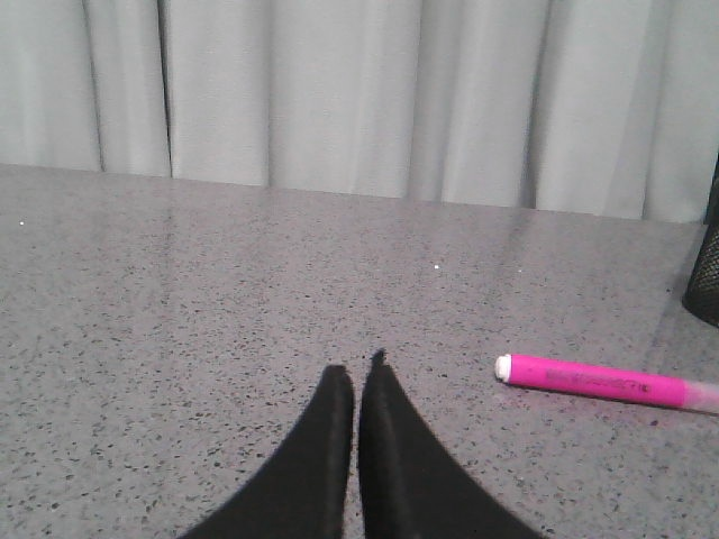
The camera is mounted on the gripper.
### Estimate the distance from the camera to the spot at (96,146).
around 60.0 cm

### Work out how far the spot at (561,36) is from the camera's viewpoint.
around 59.8 cm

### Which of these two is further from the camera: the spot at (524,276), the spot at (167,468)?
the spot at (524,276)

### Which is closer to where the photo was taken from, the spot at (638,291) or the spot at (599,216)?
the spot at (638,291)

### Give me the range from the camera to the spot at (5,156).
around 59.8 cm

